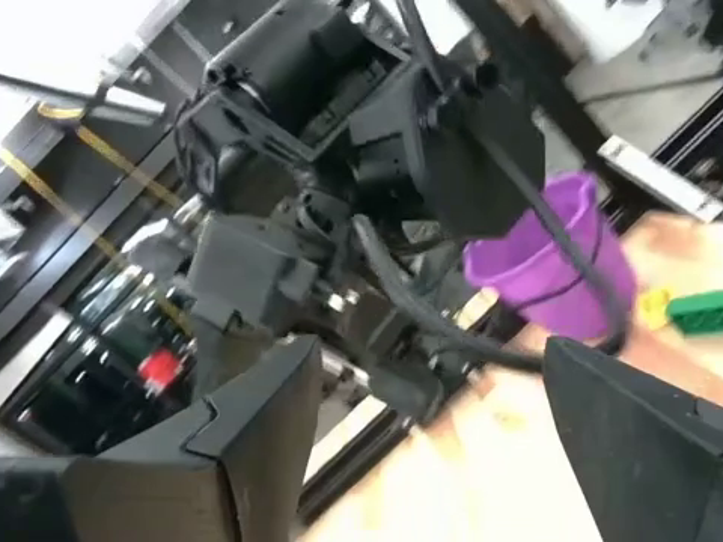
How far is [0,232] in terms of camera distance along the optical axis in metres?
4.373

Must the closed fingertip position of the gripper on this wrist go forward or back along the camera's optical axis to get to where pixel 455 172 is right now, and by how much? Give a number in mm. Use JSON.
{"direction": "forward", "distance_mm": 84}

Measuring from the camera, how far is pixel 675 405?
0.224 feet

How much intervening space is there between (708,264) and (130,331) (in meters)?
5.017

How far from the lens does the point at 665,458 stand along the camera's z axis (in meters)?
0.064

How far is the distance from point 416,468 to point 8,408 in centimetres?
546.9

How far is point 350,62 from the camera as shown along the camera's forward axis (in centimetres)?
24.6

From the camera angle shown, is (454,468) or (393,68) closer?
(393,68)

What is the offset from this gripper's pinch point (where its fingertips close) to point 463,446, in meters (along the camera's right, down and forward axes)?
(0.100, 0.182, 0.444)

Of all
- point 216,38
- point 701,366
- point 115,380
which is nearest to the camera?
point 701,366

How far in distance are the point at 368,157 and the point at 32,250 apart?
5285 millimetres

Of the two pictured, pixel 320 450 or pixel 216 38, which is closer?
pixel 320 450

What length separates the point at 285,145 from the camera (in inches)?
8.91

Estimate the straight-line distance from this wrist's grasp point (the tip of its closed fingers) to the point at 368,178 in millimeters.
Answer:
133

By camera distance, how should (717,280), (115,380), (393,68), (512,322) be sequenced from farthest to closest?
(115,380) > (512,322) > (717,280) > (393,68)

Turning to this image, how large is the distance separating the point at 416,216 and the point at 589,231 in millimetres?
297

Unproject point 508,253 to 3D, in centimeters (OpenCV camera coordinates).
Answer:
(17.8, -2.1, 57.9)

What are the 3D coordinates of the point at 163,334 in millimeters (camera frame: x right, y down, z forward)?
(-1878, 611, 4768)

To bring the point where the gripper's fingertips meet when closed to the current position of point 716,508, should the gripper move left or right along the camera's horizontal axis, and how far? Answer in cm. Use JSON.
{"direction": "right", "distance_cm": 2.5}

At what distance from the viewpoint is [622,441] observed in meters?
0.074

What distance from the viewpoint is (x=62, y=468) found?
3.6cm

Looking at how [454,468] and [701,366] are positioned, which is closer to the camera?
[701,366]

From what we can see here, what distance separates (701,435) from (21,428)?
5933 mm

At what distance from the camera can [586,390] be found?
0.277 ft

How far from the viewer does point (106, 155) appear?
4498mm

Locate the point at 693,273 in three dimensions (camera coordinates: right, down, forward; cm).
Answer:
(33.5, 0.2, 46.7)

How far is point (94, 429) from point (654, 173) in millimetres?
5482
